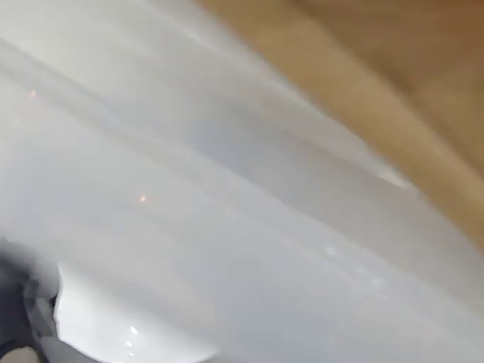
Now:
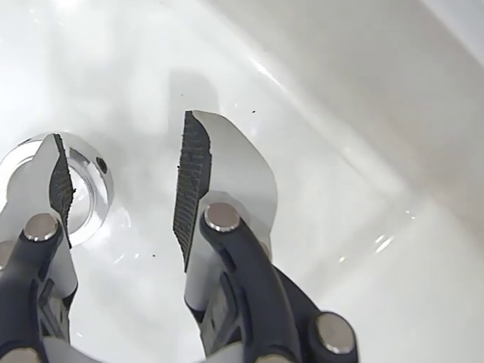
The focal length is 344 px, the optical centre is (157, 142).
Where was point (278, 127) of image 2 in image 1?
[186, 103]
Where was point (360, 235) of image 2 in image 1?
[317, 219]
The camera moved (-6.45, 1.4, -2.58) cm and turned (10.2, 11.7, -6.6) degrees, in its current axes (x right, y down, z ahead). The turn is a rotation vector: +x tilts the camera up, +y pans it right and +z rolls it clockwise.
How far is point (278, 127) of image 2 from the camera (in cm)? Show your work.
Match in image 1: (186, 103)
Lens distortion: small
Corrected for the turn = (186, 103) rotated by (-10.2, -11.7, 6.6) degrees = (116, 164)
Shift in x = 116 - 278 = -162 px
Pixels from centre = 116 - 157 = -41 px
Depth = (focal length * move right - pixels from centre * move ahead) / shift = (344 * (-6.45) - (-41) * (-2.58)) / (-162) = (-2218.8 - 105.78) / (-162) = -2324.58 / (-162) = 14.3 cm
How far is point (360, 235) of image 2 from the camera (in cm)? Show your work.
Match in image 1: (317, 219)
Lens distortion: too large to triangulate
Depth by eye ~ 15.3 cm
